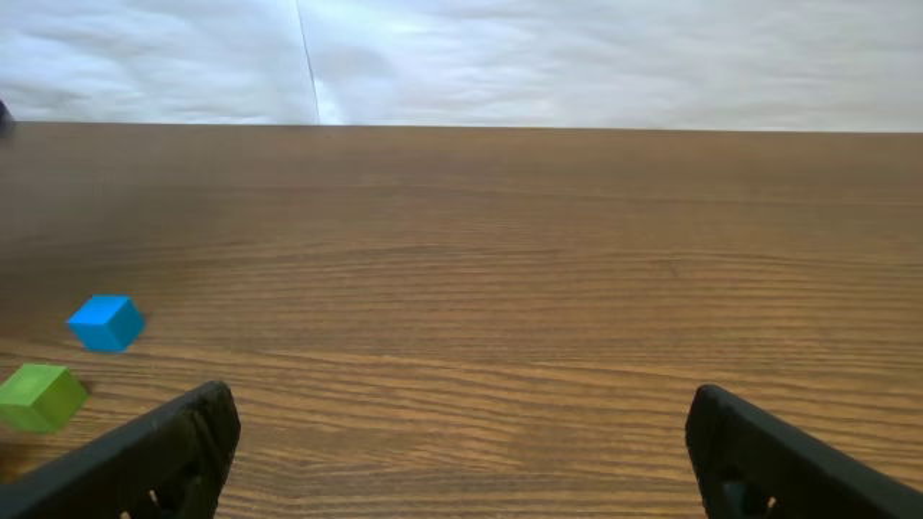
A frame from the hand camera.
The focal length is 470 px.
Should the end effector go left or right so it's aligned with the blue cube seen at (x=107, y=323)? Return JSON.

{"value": "left"}

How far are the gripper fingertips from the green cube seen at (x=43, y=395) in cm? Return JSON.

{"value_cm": 27.3}

